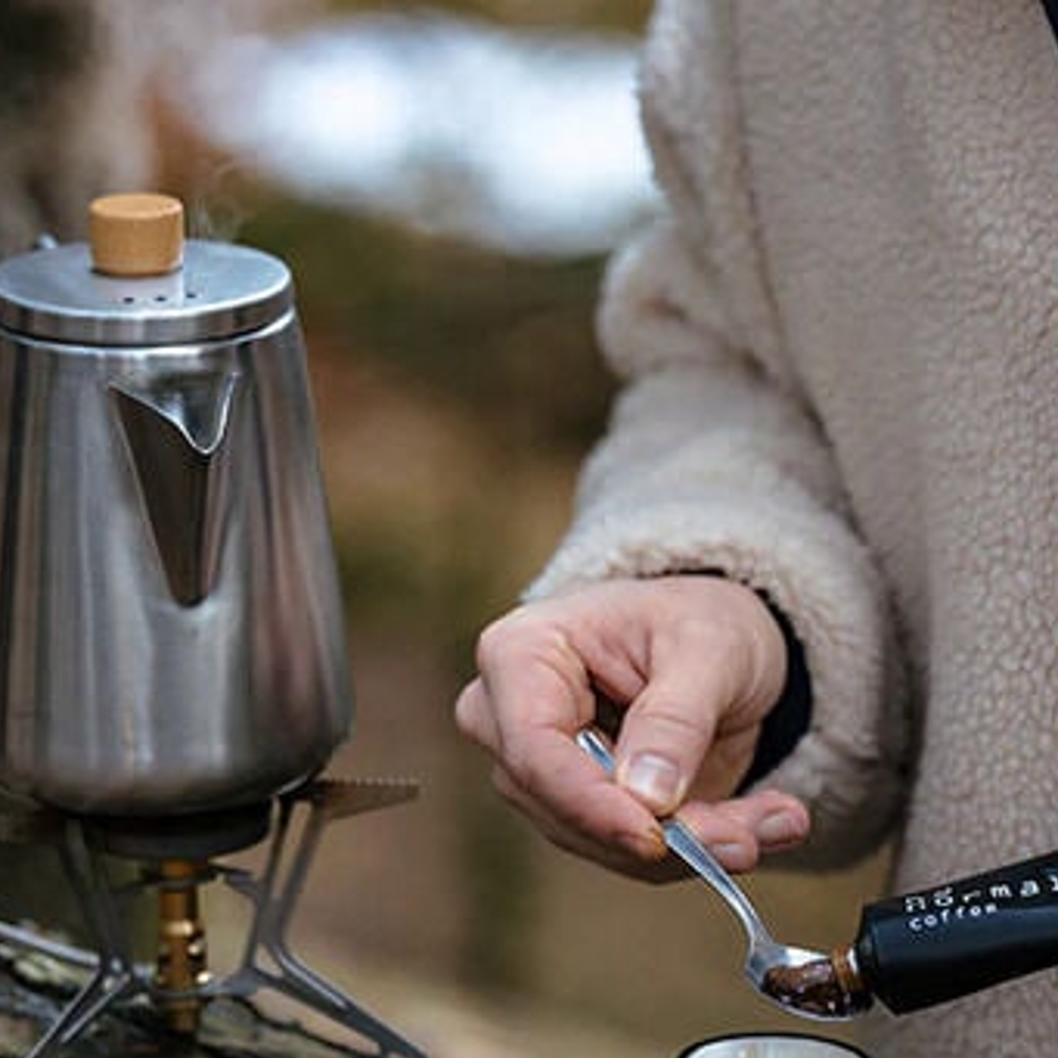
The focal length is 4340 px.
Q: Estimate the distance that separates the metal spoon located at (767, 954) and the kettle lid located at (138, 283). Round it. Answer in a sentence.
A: It comes to 0.3 metres.
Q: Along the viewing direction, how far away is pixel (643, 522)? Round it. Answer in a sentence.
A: I'd estimate 1.4 metres.
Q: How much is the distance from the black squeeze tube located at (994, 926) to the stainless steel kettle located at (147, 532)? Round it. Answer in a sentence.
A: The distance is about 0.3 metres.
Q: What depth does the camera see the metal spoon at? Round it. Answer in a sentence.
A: It's 1.3 metres away.
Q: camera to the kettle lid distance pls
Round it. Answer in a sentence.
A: It's about 1.3 metres away.
